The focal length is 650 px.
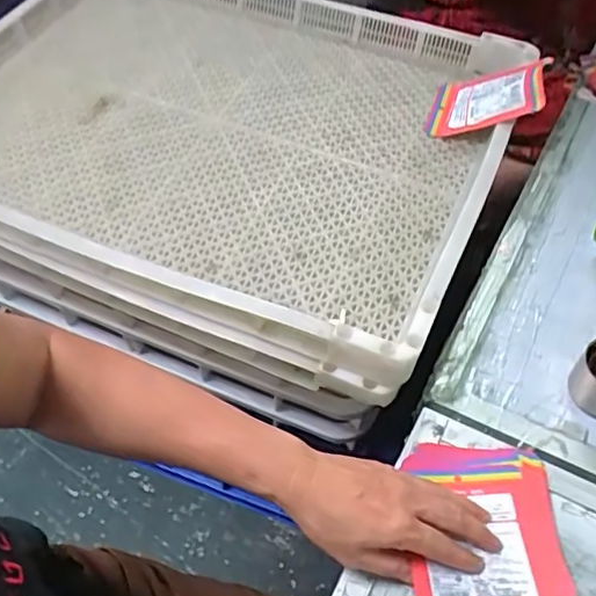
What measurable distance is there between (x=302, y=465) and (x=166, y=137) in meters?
0.465

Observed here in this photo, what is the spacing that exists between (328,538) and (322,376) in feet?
0.605

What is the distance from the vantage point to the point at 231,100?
2.673 feet

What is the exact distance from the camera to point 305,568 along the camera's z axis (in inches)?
43.24

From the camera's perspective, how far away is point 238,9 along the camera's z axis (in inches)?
36.45

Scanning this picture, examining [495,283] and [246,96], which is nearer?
[495,283]

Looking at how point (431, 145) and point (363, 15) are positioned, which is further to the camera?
point (363, 15)

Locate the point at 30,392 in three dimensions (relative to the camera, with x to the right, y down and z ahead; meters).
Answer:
(-0.193, 0.068, 0.454)

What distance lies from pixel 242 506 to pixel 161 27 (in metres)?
0.798

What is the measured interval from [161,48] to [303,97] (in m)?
0.230

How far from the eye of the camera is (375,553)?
18.87 inches

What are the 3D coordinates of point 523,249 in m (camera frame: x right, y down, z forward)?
(0.248, -0.052, 0.734)

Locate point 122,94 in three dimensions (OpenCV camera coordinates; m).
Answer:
(-0.220, -0.253, 0.816)

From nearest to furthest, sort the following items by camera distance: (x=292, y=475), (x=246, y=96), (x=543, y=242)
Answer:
(x=292, y=475) → (x=543, y=242) → (x=246, y=96)

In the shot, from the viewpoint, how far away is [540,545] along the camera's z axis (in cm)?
51.8

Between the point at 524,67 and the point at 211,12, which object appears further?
the point at 211,12

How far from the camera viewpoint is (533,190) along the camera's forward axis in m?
0.782

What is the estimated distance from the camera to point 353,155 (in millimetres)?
769

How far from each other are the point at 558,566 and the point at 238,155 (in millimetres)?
531

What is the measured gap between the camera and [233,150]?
0.769 meters

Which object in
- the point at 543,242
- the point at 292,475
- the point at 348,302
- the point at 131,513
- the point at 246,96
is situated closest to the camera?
the point at 292,475

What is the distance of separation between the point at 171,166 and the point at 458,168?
0.328 m

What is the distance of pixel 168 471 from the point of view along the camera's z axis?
3.899 feet
